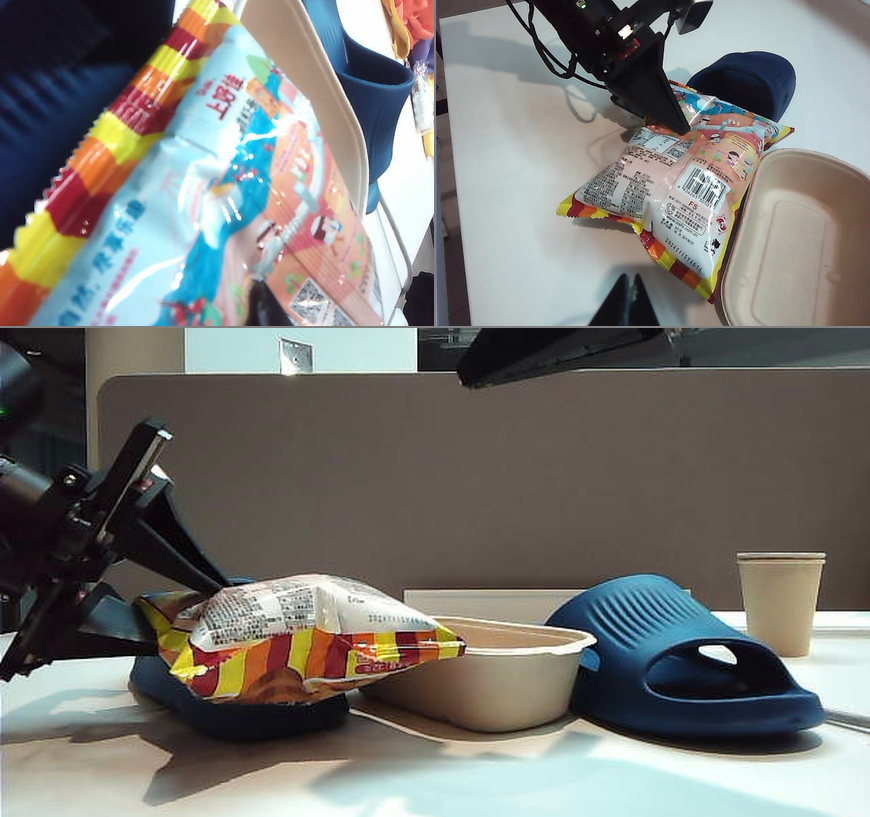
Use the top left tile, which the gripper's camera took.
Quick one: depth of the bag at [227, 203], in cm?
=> 9.0 cm.
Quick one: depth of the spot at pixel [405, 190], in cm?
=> 58.6 cm.
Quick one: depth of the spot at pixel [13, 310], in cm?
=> 7.1 cm.
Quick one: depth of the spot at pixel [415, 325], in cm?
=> 210.9 cm.
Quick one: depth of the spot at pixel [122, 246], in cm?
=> 7.4 cm.
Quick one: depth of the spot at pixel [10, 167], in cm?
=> 9.8 cm.
